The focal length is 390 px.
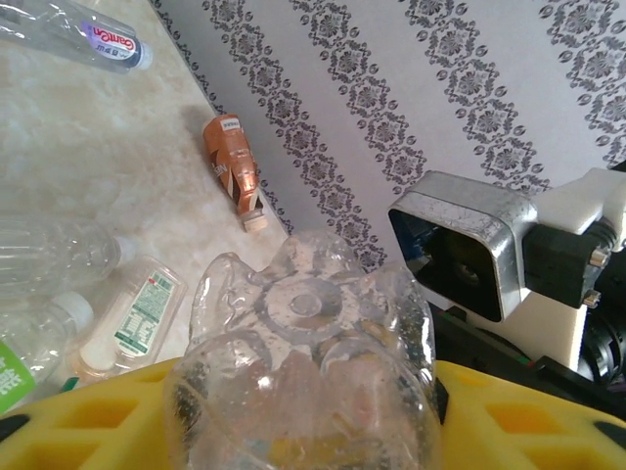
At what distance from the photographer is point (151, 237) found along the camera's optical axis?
1.393ft

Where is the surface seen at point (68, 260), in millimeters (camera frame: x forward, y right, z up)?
(299, -186, -18)

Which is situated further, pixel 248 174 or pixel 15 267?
pixel 248 174

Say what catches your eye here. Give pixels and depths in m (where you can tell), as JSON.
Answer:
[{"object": "clear bottle", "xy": [99, 40]}, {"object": "flat bottle", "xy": [138, 317], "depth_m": 0.313}]

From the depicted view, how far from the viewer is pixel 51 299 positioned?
0.926ft

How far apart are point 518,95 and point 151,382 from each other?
579mm

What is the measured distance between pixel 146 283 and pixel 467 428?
311mm

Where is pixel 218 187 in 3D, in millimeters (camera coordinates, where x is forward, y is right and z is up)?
(548, -125, 72)

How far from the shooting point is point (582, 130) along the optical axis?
1.631ft

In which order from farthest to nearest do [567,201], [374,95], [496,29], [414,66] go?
[374,95]
[414,66]
[496,29]
[567,201]

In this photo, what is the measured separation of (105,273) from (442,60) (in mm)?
500

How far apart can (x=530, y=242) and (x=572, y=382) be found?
0.198ft

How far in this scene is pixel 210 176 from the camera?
1.784ft

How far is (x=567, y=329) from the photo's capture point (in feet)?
0.427

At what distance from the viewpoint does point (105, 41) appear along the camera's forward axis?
0.415 metres

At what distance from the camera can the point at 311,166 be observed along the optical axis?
2.180 feet

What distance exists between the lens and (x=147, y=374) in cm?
8.1

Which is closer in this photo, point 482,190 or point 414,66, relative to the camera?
point 482,190
